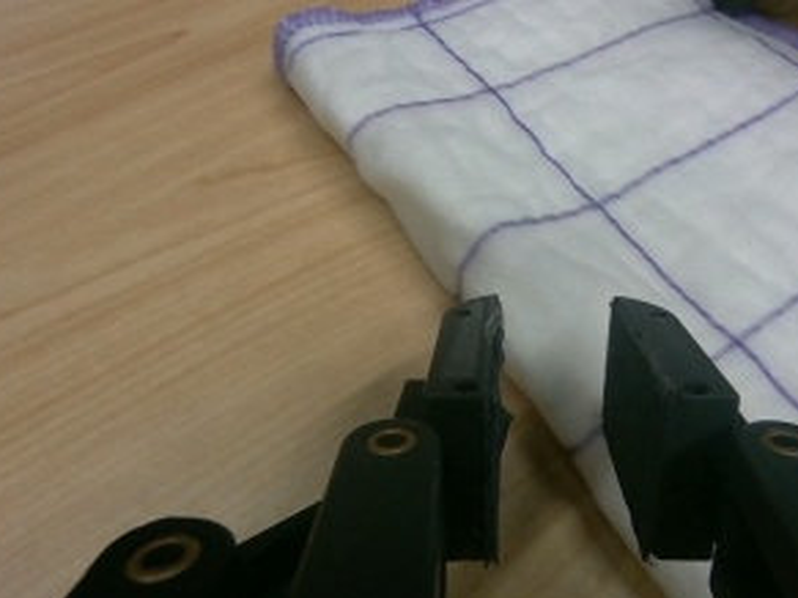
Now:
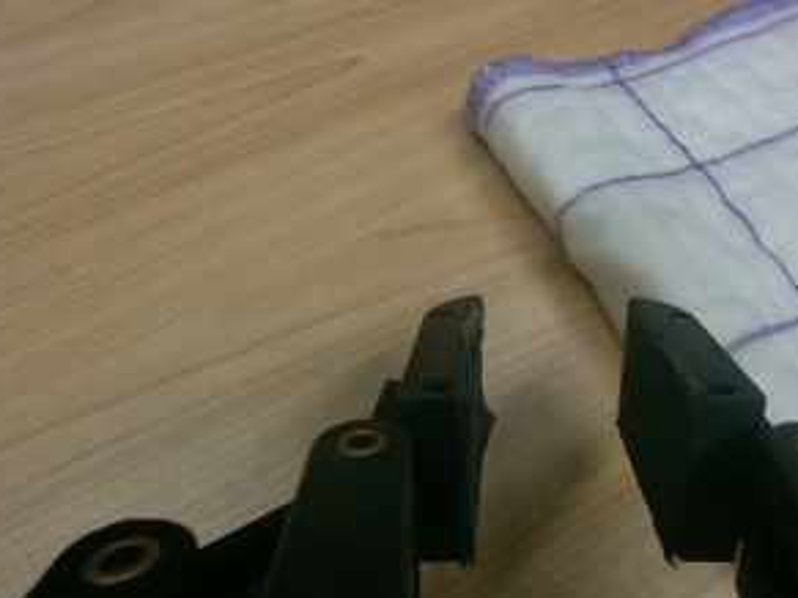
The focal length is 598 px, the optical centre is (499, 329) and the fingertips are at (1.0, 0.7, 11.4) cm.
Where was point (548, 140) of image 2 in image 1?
[337, 77]
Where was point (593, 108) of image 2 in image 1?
[388, 47]
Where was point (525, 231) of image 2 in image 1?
[335, 167]
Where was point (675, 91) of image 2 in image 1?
[476, 28]
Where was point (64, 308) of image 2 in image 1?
out of view
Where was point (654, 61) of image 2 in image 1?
[458, 5]
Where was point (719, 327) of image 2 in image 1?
[475, 217]
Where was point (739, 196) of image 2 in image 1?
[528, 113]
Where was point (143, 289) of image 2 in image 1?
out of view
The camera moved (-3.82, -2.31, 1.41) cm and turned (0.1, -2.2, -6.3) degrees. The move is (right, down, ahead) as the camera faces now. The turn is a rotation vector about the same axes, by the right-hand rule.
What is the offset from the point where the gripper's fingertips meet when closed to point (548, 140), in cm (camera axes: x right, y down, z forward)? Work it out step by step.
Same point in image 1: (337, 77)
Lens distortion: small
Without the rotation = (337, 77) rotated by (-0.1, 2.2, 6.3) degrees = (390, 66)
Parallax in x = 390 − 548 = -158 px
Pixels from centre = 390 − 499 = -109 px
Depth = (focal length × move right − pixels from centre × move ahead) / parallax = (598 × (-3.82) − (-109) × 1.41) / (-158) = (-2284.36 − (-153.69)) / (-158) = -2130.67 / (-158) = 13.5 cm
Right of the camera = (x − centre x) × depth / focal length = (548 − 499) × 13.5 / 598 = 1.1 cm
Down from the camera = (y − centre y) × depth / focal length = (140 − 329) × 13.5 / 598 = -4.3 cm
From the fingertips = (right, down, depth) − fingertips = (1.1, -4.3, 13.5) − (1.0, 0.7, 11.4) = (0.1, -5.0, 2.1) cm
Between the fingers? no
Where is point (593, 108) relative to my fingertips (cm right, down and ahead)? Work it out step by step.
Same point in image 1: (388, 47)
Lens distortion: small
Without the rotation = (388, 47) rotated by (-0.1, 2.2, 6.3) degrees = (443, 41)
Parallax in x = 443 − 593 = -150 px
Pixels from centre = 443 − 499 = -56 px
Depth = (focal length × move right − pixels from centre × move ahead) / parallax = (598 × (-3.82) − (-56) × 1.41) / (-150) = (-2284.36 − (-78.96)) / (-150) = -2205.4 / (-150) = 14.7 cm
Right of the camera = (x − centre x) × depth / focal length = (593 − 499) × 14.7 / 598 = 2.3 cm
Down from the camera = (y − centre y) × depth / focal length = (108 − 329) × 14.7 / 598 = -5.4 cm
From the fingertips = (right, down, depth) − fingertips = (2.3, -5.4, 14.7) − (1.0, 0.7, 11.4) = (1.3, -6.1, 3.3) cm
Between the fingers? no
